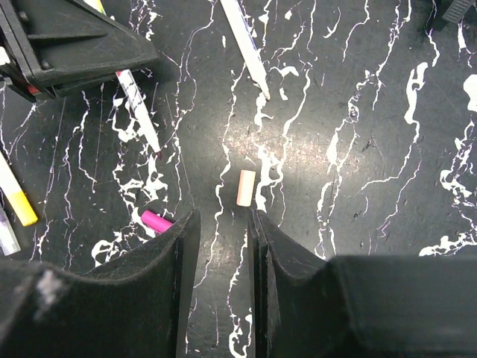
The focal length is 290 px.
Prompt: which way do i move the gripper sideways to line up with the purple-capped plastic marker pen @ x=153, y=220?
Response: left

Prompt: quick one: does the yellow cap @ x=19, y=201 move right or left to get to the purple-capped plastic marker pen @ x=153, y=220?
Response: right

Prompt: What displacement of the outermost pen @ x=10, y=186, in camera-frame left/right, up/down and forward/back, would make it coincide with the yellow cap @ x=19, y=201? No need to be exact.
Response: right by 8 millimeters, then down by 13 millimeters, then back by 1 millimeter

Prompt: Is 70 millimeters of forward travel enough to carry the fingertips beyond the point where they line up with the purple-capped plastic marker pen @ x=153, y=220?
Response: yes

